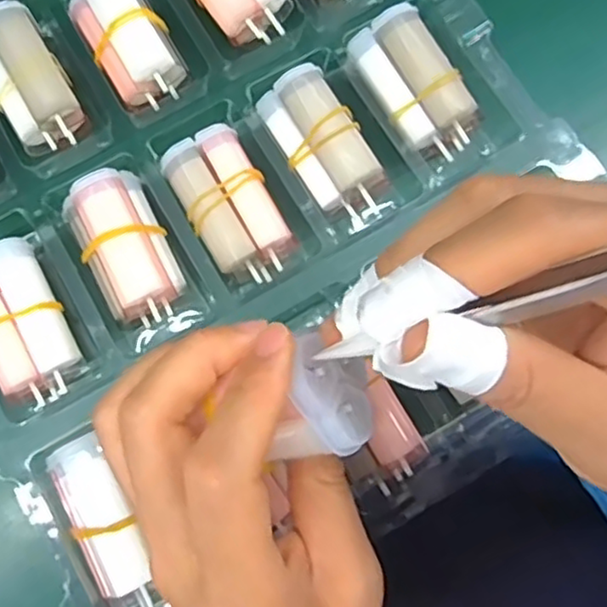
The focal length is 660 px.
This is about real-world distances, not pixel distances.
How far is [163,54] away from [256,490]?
21.1 cm

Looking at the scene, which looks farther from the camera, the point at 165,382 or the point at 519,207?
the point at 165,382

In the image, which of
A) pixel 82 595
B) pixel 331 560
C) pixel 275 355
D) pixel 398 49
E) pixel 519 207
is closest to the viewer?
pixel 519 207

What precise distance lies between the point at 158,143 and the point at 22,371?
5.03 inches

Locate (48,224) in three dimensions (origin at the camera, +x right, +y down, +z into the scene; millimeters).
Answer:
(-112, -35, 277)

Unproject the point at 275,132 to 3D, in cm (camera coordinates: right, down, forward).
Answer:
(-1.3, -7.9, 29.7)

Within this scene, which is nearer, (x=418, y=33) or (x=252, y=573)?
(x=252, y=573)

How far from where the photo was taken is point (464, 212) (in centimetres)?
16.2

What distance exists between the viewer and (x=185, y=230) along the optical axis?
0.932 feet

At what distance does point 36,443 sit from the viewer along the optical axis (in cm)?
26.1

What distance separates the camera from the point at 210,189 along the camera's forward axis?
10.79 inches

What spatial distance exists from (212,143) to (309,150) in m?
0.043

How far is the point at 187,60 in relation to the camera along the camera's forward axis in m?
0.310

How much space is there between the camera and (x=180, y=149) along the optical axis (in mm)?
277

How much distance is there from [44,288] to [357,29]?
0.603 feet

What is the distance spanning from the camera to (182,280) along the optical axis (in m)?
0.283

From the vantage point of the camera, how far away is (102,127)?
12.03 inches

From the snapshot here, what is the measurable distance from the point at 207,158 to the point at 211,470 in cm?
15.9

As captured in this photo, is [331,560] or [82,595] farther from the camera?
[82,595]

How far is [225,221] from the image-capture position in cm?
27.5

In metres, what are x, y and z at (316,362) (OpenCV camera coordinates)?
(0.003, 0.016, 0.188)

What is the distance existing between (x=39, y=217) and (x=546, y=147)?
0.737ft

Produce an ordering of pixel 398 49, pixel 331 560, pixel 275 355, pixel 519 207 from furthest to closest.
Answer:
pixel 398 49, pixel 331 560, pixel 275 355, pixel 519 207
